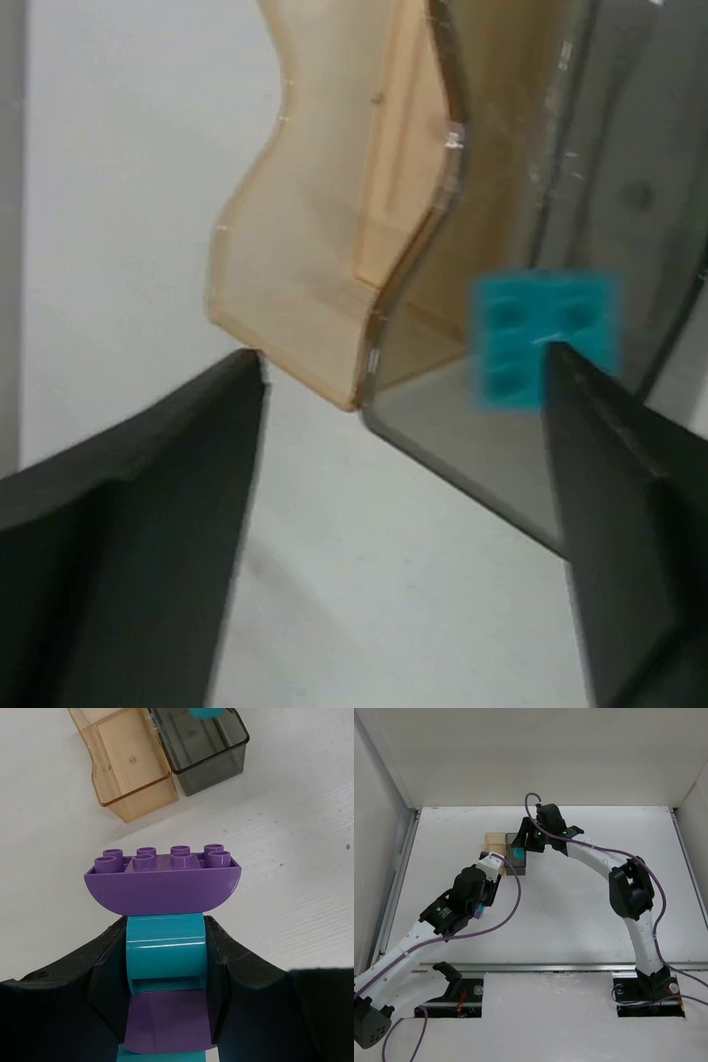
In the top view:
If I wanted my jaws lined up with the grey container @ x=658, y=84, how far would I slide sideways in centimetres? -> 7.2 right
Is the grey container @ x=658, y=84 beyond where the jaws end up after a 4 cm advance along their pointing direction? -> Yes
